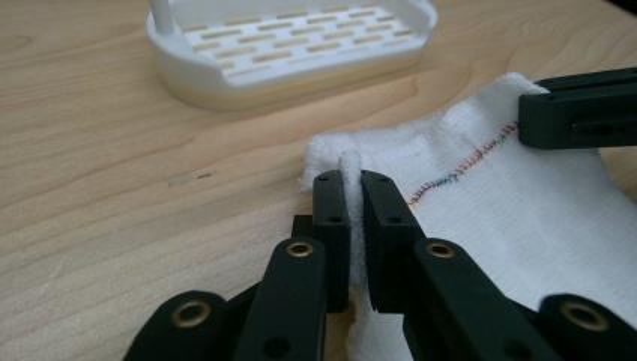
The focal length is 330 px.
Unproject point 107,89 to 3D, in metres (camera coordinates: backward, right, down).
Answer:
(-0.154, -0.100, -0.043)

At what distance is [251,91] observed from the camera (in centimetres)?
15.4

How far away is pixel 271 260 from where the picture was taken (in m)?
0.066

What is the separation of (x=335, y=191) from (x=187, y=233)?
60 millimetres

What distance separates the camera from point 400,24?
8.42 inches

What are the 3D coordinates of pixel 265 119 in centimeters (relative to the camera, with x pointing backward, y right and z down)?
(-15.8, -2.6, -3.0)

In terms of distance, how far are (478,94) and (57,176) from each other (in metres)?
0.176

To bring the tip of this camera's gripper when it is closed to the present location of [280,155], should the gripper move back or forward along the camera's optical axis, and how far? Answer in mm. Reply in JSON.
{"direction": "forward", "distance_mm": 33}

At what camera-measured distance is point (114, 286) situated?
0.103 m

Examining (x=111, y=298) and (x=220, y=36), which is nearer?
(x=111, y=298)

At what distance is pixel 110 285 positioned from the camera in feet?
0.339

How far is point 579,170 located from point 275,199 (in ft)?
0.396

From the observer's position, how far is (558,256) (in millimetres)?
118

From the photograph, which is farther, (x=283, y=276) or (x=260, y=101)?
(x=260, y=101)

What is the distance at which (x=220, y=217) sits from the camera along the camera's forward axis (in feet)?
0.406

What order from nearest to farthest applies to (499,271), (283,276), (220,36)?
(283,276)
(499,271)
(220,36)

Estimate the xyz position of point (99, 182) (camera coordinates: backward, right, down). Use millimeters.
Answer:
(-124, -84, 1)

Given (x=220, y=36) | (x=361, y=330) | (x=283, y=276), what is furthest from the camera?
(x=220, y=36)

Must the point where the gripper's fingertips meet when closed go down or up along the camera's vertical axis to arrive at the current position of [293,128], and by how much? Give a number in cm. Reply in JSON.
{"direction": "up", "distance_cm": 3.3}

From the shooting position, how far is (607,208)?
125 millimetres

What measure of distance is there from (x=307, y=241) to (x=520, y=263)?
0.283ft

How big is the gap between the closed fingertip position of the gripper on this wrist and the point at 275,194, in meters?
0.034

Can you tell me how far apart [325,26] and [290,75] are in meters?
0.058

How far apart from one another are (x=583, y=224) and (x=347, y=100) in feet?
0.387

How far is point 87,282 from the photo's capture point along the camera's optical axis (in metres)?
0.103

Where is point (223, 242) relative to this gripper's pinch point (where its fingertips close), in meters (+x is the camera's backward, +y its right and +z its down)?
(-0.004, -0.044, 0.015)
